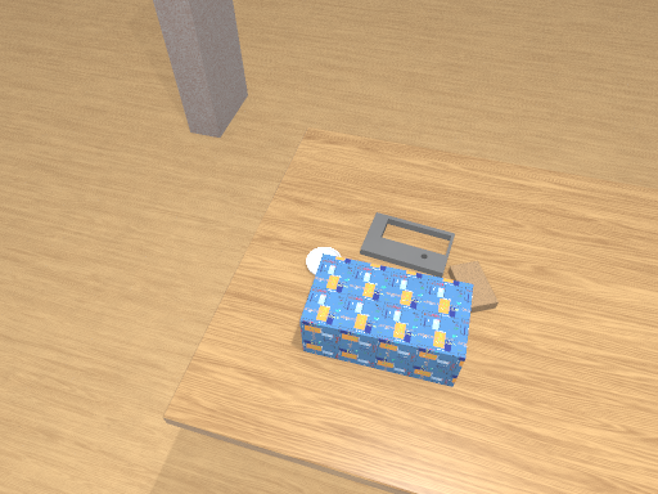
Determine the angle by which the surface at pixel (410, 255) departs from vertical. about 89°
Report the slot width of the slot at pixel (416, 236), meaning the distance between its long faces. about 0.047 m
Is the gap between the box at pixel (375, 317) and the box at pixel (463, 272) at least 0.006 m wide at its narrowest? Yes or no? yes
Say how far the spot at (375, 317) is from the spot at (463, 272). about 0.221 m
